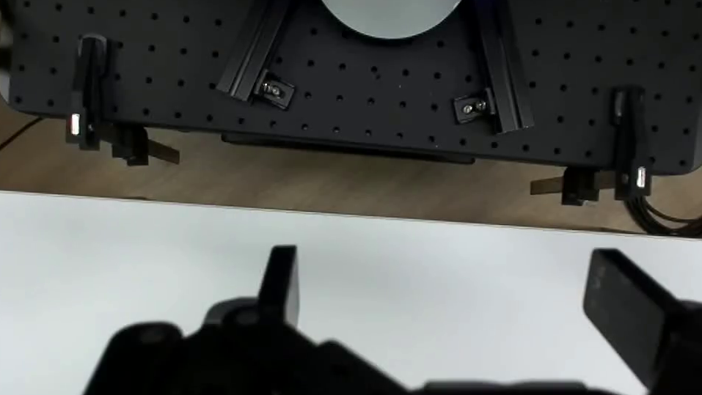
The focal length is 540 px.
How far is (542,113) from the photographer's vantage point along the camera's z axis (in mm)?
555

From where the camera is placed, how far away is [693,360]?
9.5 cm

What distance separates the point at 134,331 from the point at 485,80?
0.505 metres

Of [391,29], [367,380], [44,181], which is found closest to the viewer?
[367,380]

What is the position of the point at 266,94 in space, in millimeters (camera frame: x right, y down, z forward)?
(-86, -105, 548)

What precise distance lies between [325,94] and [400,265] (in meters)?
0.198

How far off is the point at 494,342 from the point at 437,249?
0.384 ft

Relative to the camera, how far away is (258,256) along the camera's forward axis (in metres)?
0.575

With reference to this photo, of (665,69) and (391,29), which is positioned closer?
(391,29)

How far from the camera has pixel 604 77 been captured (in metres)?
0.555

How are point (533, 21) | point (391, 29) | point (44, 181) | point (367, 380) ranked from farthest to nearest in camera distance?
1. point (44, 181)
2. point (533, 21)
3. point (391, 29)
4. point (367, 380)

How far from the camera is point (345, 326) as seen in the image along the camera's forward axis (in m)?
0.576

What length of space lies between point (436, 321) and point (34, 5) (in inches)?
21.03

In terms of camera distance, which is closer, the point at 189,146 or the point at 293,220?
the point at 293,220

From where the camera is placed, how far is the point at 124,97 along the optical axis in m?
0.553

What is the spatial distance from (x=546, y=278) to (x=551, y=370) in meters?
0.100

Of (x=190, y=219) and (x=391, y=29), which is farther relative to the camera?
(x=190, y=219)

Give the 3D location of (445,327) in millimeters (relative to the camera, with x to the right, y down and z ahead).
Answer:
(101, 140, 577)

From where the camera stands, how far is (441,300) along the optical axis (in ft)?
1.892

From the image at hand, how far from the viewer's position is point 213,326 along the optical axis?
0.116 m

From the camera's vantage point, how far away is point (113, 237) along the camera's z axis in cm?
57.4

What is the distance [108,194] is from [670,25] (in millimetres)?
1330

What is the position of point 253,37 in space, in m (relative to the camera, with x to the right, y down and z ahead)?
(-0.099, -0.162, 0.545)
